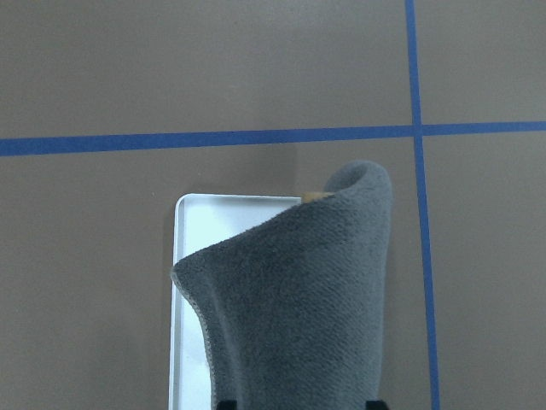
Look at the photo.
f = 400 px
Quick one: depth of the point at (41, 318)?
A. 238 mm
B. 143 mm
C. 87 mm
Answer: A. 238 mm
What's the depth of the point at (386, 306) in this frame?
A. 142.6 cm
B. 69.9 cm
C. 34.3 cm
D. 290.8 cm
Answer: C. 34.3 cm
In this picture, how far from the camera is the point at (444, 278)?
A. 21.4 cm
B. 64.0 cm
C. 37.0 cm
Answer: C. 37.0 cm
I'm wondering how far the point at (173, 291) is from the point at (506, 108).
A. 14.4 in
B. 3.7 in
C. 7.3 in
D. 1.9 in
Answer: A. 14.4 in
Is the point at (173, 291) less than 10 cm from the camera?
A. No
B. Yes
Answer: A. No
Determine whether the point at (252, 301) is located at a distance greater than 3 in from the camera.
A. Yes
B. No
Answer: A. Yes
